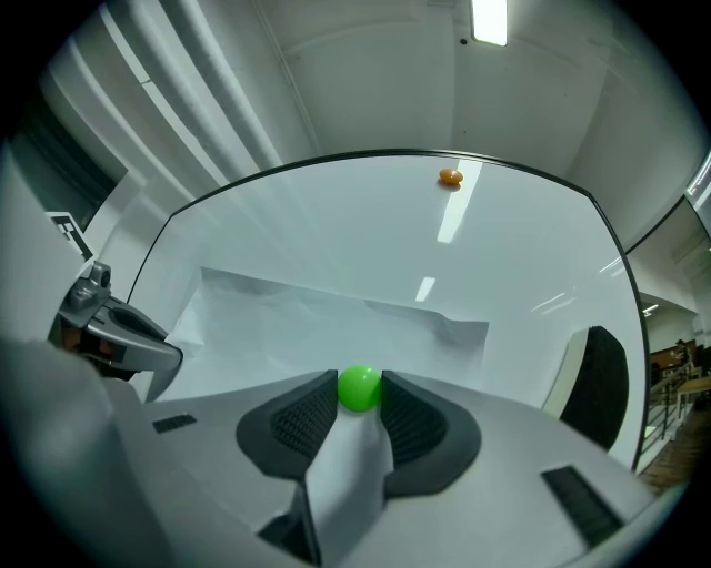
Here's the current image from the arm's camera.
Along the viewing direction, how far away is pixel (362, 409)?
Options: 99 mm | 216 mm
99 mm
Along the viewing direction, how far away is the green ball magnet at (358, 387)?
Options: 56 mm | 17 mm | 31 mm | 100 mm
100 mm
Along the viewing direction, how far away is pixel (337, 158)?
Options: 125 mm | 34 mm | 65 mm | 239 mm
239 mm
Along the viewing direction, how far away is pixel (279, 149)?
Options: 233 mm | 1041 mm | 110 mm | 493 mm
1041 mm
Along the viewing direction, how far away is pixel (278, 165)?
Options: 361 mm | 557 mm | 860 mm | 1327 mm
557 mm
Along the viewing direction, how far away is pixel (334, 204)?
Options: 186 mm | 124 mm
186 mm
